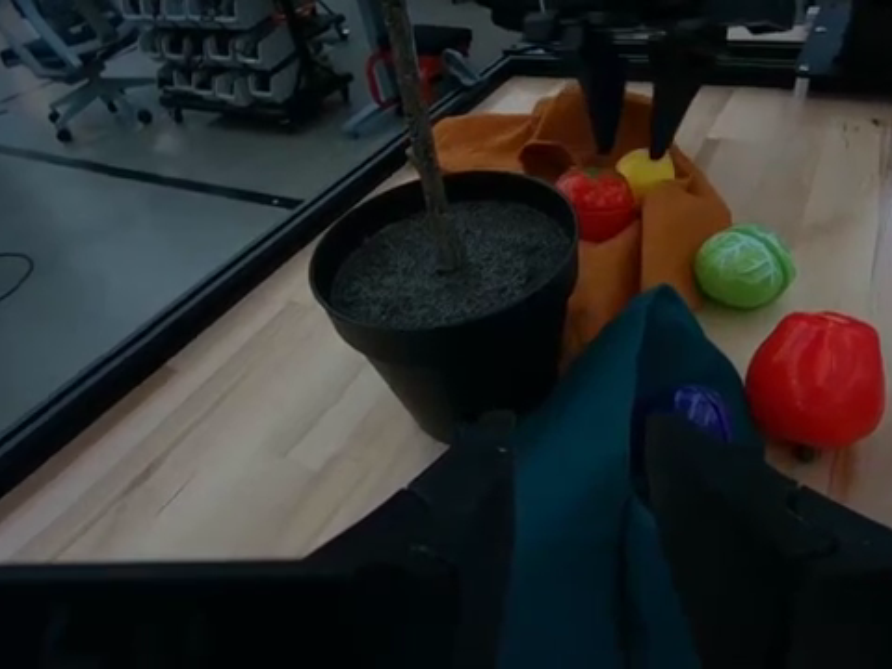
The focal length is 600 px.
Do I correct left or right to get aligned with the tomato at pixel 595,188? right
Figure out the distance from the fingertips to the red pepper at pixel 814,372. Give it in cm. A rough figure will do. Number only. 18
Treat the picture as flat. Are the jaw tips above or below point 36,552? above
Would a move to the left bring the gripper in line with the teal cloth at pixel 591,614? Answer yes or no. no
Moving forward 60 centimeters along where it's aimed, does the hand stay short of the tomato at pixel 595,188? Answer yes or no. no
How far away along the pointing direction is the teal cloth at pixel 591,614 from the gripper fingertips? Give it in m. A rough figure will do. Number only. 0.06
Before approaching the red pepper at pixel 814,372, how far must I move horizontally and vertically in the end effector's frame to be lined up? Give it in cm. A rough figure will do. 11 right, then 4 down
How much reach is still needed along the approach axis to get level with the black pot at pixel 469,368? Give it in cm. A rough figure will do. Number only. 13
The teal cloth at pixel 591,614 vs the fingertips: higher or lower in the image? lower
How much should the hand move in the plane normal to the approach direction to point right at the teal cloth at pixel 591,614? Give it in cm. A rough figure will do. 1 right, then 10 down
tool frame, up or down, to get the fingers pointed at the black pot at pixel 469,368 down
